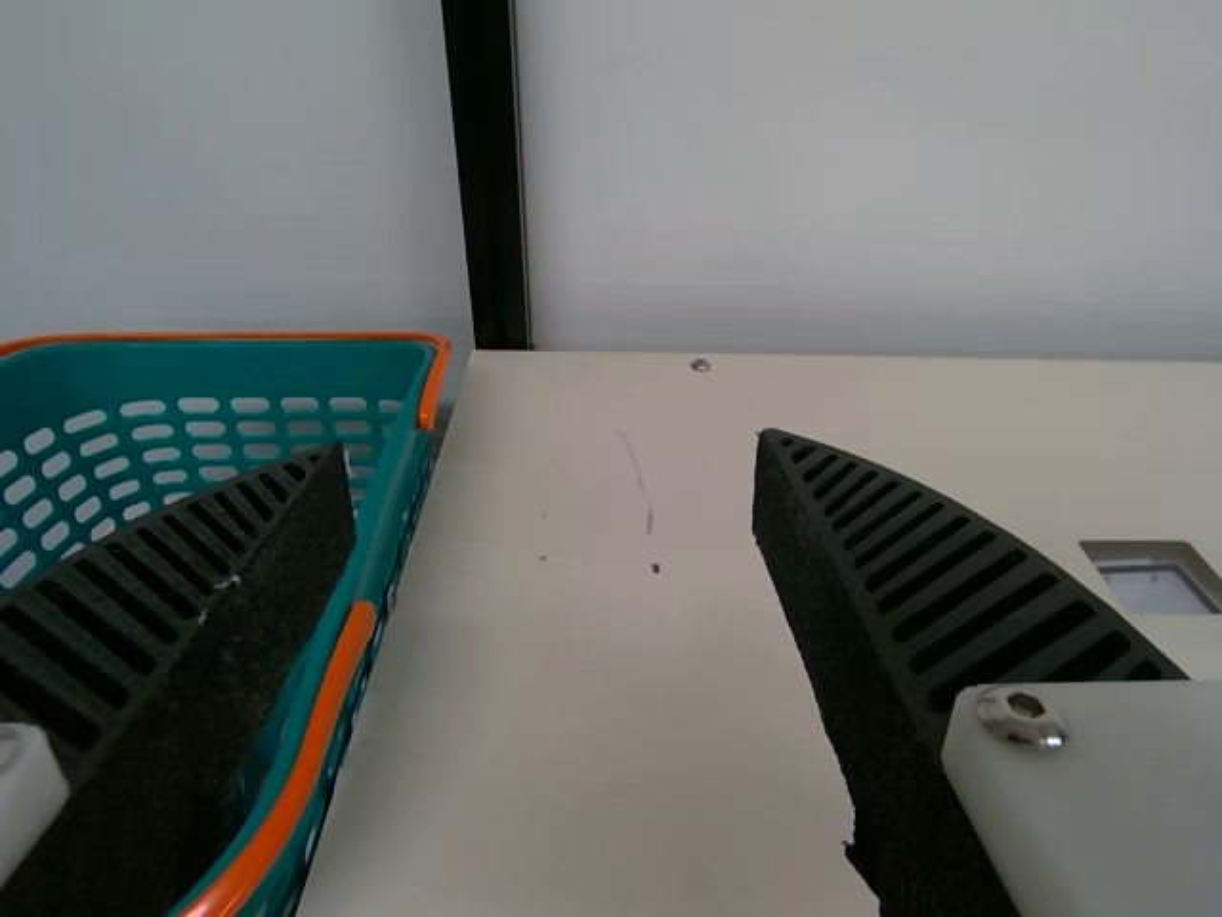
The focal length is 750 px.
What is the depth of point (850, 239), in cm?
55.7
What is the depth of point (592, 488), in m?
0.448
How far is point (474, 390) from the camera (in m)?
0.525
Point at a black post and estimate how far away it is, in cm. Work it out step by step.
Location: (493, 191)
Endpoints: (459, 176), (522, 172)
Span in pixels = √((522 − 459)² + (176 − 172)²) = 63 px
True span ≈ 4.2 cm
Depth = focal length × true span / span in pixels = 750 × 4.2 / 63 = 50.0 cm
